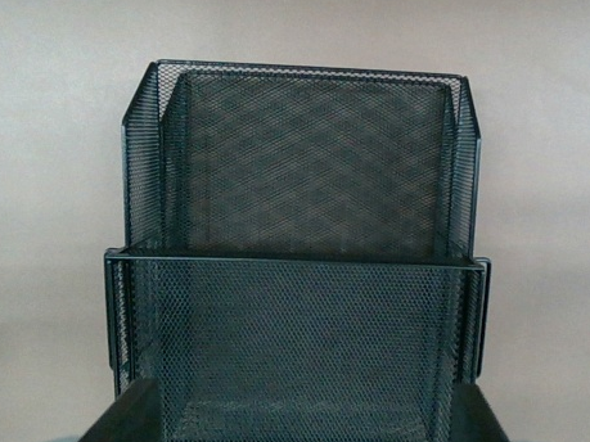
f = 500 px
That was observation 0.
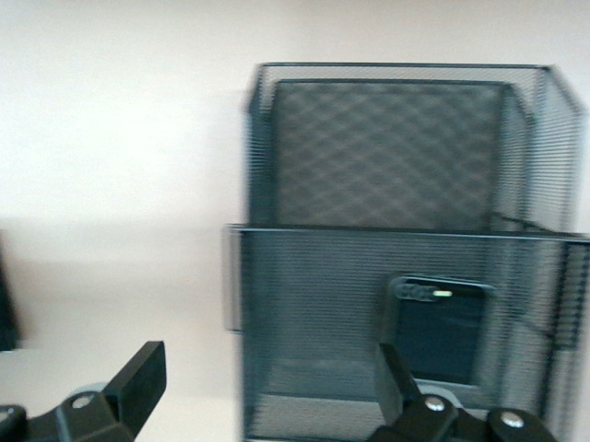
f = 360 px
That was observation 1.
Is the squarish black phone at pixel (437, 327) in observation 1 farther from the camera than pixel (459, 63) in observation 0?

No.

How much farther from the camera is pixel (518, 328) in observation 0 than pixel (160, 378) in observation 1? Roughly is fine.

331 mm.

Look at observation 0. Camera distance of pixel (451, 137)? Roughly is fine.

413 mm.

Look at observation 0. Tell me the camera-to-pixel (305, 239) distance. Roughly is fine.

477 mm.

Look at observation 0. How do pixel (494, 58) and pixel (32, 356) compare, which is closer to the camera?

Pixel (494, 58).

